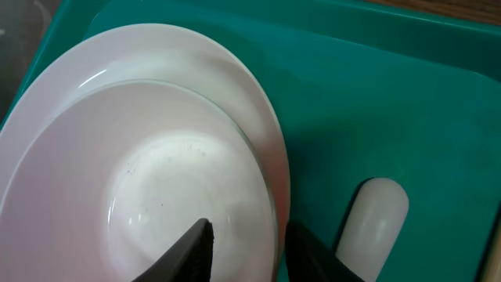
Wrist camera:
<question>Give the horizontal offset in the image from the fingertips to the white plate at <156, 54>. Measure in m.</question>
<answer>left by 0.055</answer>
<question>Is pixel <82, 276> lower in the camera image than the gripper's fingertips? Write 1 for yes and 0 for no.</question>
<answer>1</answer>
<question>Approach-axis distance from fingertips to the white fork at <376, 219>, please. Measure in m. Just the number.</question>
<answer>0.016</answer>
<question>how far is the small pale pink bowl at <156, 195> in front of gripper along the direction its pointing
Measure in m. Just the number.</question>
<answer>0.038</answer>
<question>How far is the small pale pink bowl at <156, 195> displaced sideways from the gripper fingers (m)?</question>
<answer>left by 0.049</answer>
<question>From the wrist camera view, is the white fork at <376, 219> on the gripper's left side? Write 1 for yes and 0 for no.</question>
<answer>0</answer>
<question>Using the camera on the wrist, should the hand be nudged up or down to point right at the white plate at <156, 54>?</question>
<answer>up</answer>
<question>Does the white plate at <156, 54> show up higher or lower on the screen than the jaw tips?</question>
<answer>higher</answer>
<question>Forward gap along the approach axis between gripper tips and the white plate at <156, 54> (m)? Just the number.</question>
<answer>0.086</answer>
